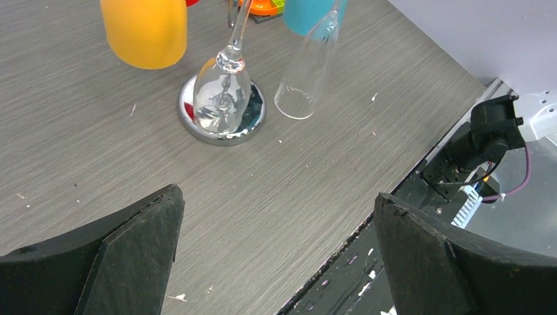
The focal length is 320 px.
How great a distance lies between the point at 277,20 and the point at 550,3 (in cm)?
55.0

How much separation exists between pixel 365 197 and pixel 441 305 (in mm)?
457

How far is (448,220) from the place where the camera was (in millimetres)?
543

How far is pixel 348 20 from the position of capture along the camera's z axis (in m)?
0.725

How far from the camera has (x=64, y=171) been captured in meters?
0.440

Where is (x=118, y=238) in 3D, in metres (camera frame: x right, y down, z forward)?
(-0.045, 0.023, 0.090)

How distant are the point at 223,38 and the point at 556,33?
0.680 meters

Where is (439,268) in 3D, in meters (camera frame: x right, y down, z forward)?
(0.045, 0.031, 0.086)

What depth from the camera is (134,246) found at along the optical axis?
99mm

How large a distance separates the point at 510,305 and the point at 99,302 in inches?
3.71

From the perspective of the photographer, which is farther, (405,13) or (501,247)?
(405,13)

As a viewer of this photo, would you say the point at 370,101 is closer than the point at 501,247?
No

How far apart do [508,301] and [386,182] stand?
0.514 meters

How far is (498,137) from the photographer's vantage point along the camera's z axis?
1.600 feet

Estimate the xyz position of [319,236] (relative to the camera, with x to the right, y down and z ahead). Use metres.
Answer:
(0.063, 0.121, 0.482)

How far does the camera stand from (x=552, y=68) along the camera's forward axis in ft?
2.181

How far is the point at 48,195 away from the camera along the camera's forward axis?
1.385 feet

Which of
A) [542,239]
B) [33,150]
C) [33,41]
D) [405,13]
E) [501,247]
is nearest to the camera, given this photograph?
[501,247]

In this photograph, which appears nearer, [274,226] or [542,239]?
[274,226]

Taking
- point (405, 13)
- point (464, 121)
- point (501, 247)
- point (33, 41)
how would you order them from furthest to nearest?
point (405, 13) → point (464, 121) → point (33, 41) → point (501, 247)

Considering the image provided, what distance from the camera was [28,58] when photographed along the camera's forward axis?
0.501 meters

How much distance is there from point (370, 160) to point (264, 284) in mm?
285

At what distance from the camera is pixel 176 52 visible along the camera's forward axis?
0.338 meters
